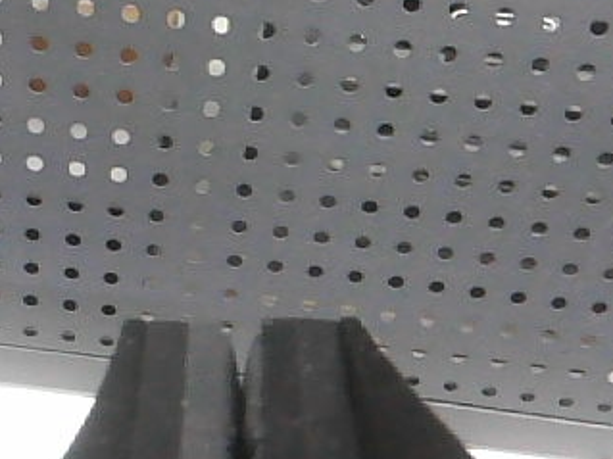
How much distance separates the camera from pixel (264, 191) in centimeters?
36.0 cm
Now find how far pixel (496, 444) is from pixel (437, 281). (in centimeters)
8.3 cm
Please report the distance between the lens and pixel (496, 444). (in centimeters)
42.4 cm
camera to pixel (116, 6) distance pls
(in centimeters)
32.1 cm
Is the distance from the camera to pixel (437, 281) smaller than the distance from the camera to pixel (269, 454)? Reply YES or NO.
NO
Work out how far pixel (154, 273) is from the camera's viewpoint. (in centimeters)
37.9 cm
